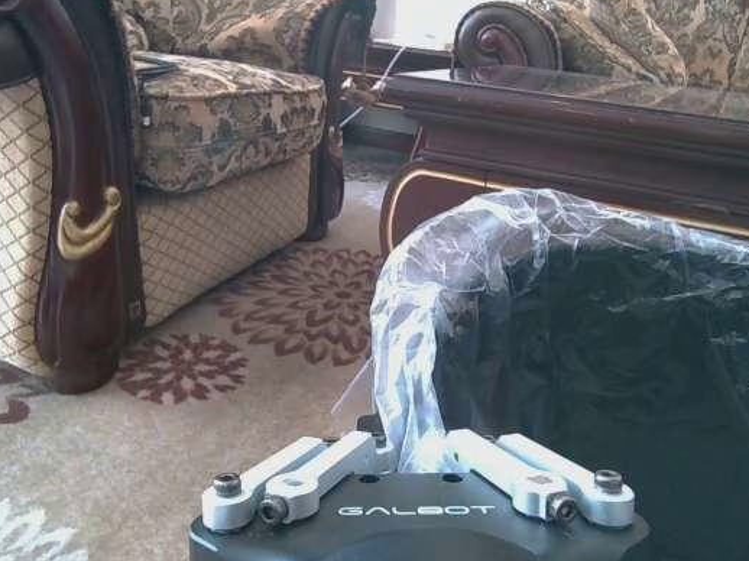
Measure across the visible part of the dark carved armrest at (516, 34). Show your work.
True size ≈ 29.8 cm
Opposite edges: (458, 32), (557, 36)
Apparent size = sqrt((557 - 458)^2 + (36 - 32)^2) = 99 px
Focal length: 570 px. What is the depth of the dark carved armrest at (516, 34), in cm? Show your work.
Depth = focal length * true size / apparent size = 570 * 29.8 / 99 = 171.6 cm
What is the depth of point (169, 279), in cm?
103.1
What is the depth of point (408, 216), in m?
0.719
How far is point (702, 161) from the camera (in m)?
0.559
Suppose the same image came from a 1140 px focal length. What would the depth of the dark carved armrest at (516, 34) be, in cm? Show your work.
Depth = focal length * true size / apparent size = 1140 * 29.8 / 99 = 343.2 cm
